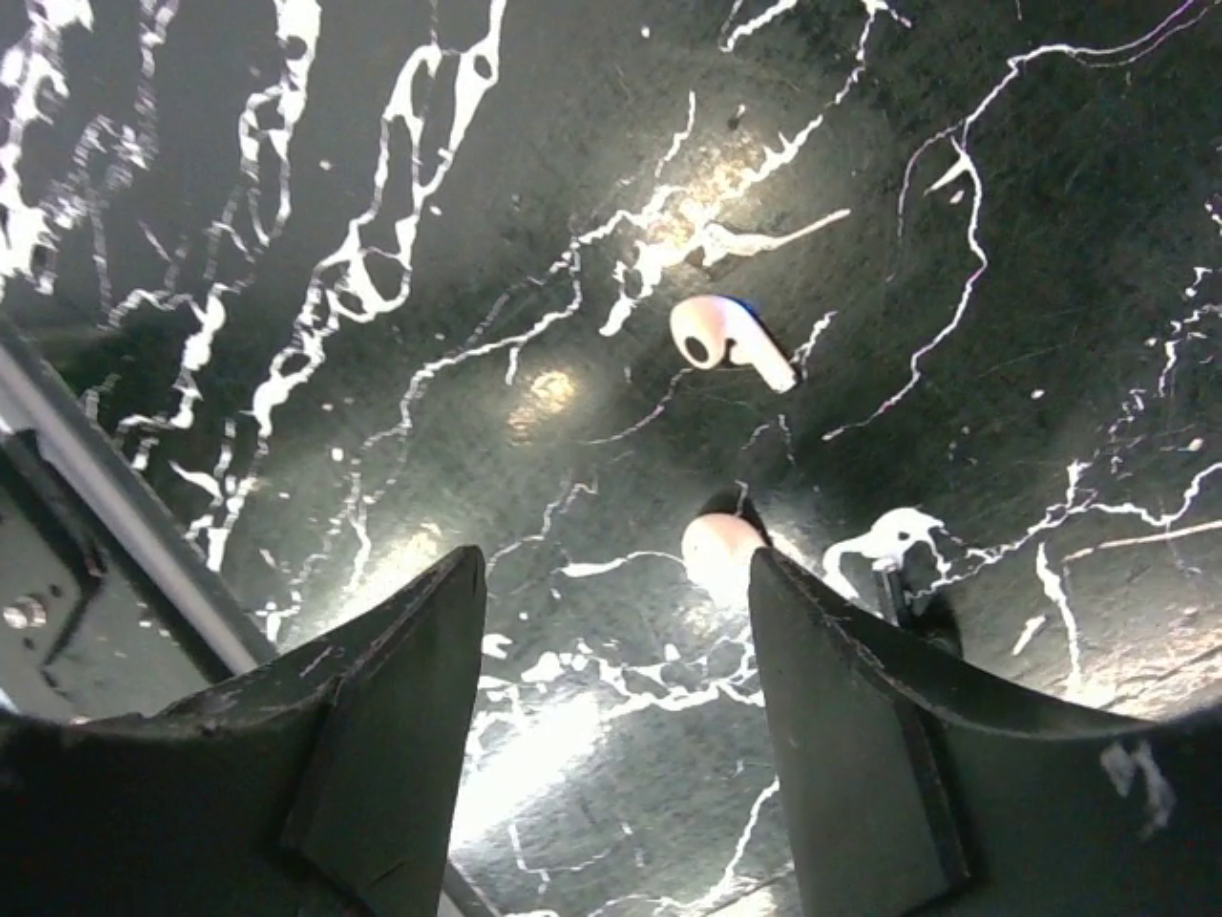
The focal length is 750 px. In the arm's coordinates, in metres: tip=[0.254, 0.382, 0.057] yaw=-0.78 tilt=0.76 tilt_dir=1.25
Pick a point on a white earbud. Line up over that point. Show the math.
White earbud: at (711, 325)
Going straight down, the gripper lands at: (684, 505)
Error right in the image: about 0.011 m
Error up in the image: about 0.046 m
Image right, in the arm's axes = (cos(yaw), sin(yaw)) = (cos(-0.78), sin(-0.78)) = (0.711, -0.703)
Image up, in the arm's axes = (-sin(yaw), cos(yaw)) = (0.703, 0.711)
Move = error right * image right + error up * image up = 0.011 * (0.711, -0.703) + 0.046 * (0.703, 0.711) = (0.040, 0.025) m
New position = tip + move = (0.254, 0.382) + (0.040, 0.025) = (0.294, 0.407) m
Length of the move = sqrt(0.040^2 + 0.025^2) = 0.047 m
Already lined up (within 0.02 m)? 0.047 >= 0.02, so no
